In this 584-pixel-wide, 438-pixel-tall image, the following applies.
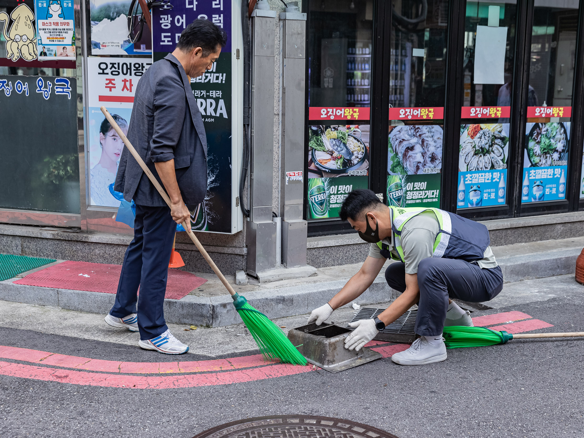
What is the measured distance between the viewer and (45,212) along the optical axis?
580cm

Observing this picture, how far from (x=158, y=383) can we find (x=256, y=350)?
788 mm

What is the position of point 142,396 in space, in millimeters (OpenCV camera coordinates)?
(-802, 951, 3301)

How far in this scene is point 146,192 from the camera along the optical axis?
3790 millimetres

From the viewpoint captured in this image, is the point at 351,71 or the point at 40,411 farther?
the point at 351,71

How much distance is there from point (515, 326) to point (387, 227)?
1540mm

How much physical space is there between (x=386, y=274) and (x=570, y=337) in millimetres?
1372

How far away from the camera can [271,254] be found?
518 centimetres

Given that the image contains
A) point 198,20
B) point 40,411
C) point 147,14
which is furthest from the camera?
point 147,14

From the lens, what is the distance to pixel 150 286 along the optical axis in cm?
385

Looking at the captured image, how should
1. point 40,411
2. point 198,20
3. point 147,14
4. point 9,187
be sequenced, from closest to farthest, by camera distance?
point 40,411 → point 198,20 → point 147,14 → point 9,187

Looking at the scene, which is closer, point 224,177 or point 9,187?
point 224,177

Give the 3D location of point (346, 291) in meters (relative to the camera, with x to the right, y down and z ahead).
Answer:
(0.35, 0.47, 3.97)

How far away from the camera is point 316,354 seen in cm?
372

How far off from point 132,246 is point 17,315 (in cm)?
127

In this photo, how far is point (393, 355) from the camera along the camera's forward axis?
3804mm

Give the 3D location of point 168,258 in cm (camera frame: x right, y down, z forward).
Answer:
(-79, 25, 396)

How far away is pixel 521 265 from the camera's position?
5801 millimetres

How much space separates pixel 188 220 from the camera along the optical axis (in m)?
3.79

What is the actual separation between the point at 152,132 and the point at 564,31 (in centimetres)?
518

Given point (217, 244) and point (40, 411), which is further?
point (217, 244)

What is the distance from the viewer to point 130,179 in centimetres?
384

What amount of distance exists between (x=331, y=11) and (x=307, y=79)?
2.17ft
